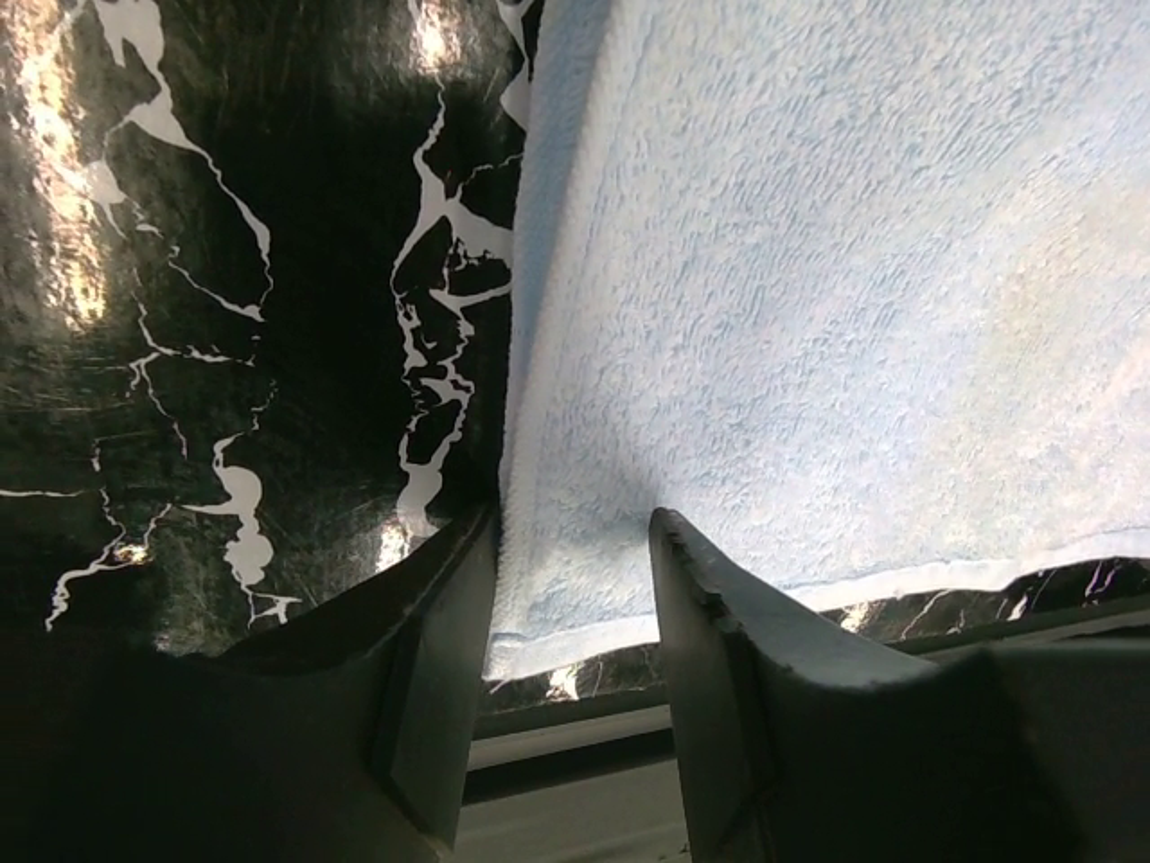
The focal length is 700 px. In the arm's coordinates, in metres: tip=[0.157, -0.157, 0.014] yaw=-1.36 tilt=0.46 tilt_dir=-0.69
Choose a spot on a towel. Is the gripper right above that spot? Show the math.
Towel: pixel (832, 288)
Spot straight below the gripper: (567, 526)
Gap right in the image ≈ 0.057 m
Gap up in the image ≈ 0.046 m
Image right, in the arm's axes = (cos(yaw), sin(yaw)) = (cos(-1.36), sin(-1.36)) = (0.209, -0.978)
Image up, in the arm's axes = (-sin(yaw), cos(yaw)) = (0.978, 0.209)
Move = gap right × image right + gap up × image up = 0.057 × (0.209, -0.978) + 0.046 × (0.978, 0.209) = (0.057, -0.046) m
Target = tip + move = (0.157, -0.157) + (0.057, -0.046) = (0.214, -0.203) m
Distance to move = √(0.057² + (-0.046)²) = 0.073 m
Lined up (within 0.02 m)? 0.073 ≥ 0.02, so no
